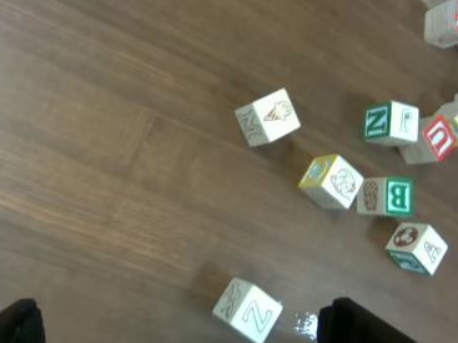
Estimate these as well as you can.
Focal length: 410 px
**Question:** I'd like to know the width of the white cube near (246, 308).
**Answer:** 0.039 m, roughly.

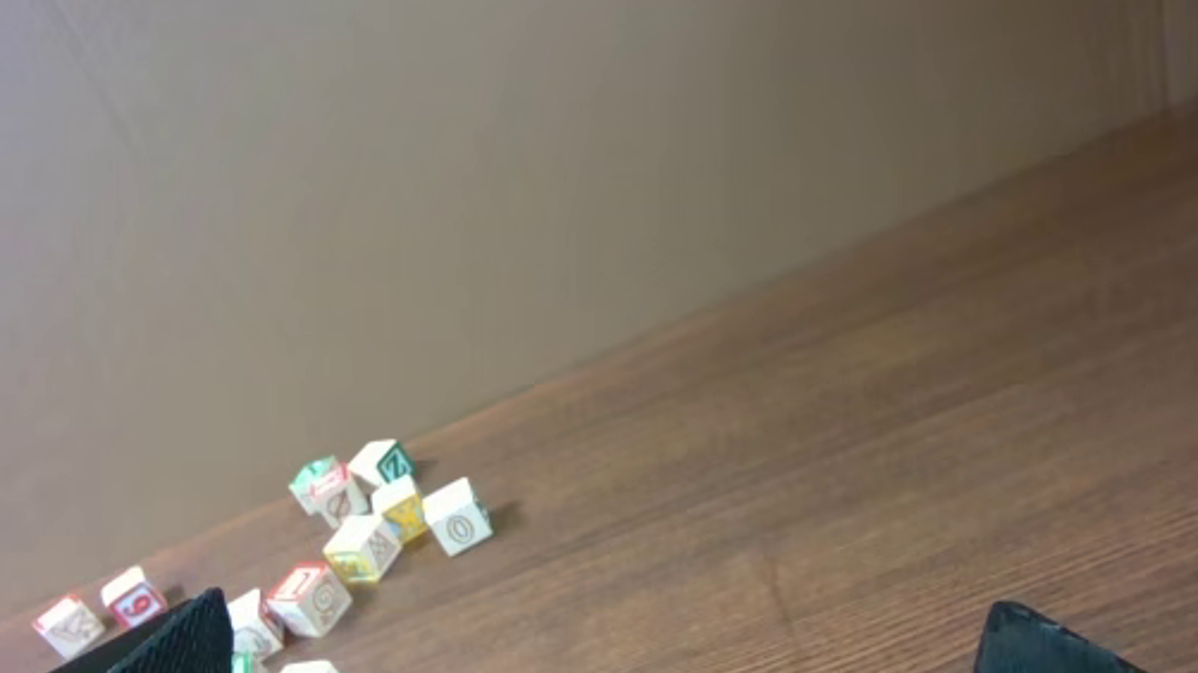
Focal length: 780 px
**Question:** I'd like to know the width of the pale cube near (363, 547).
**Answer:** 0.042 m, roughly.

